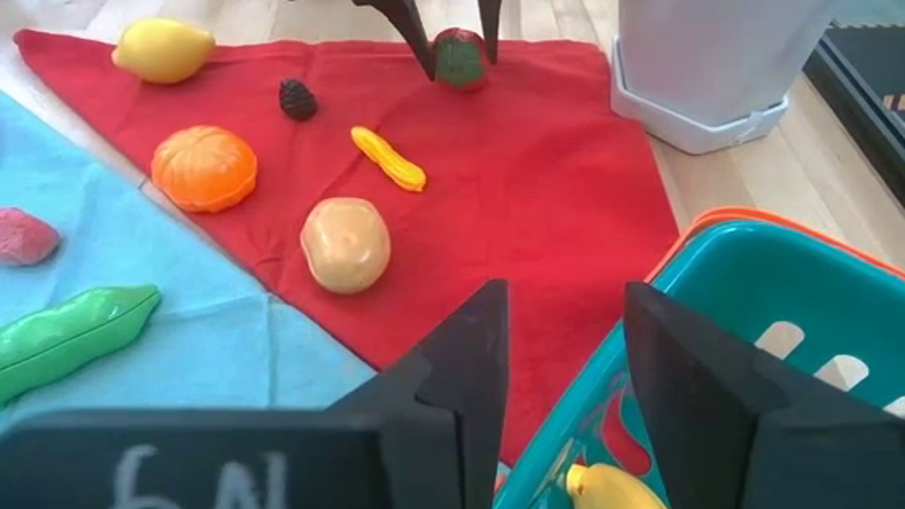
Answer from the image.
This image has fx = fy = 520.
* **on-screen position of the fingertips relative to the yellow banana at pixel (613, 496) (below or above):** above
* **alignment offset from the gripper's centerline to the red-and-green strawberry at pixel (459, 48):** left by 1.8 inches, up by 1.8 inches
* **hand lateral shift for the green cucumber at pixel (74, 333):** left by 8.1 inches
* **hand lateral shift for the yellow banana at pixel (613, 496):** right by 1.1 inches
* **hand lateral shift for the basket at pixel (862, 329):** right by 5.1 inches
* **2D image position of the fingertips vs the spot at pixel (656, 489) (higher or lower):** higher
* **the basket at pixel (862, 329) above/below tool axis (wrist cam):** down by 2.1 inches
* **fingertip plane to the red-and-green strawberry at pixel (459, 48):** 11.1 inches
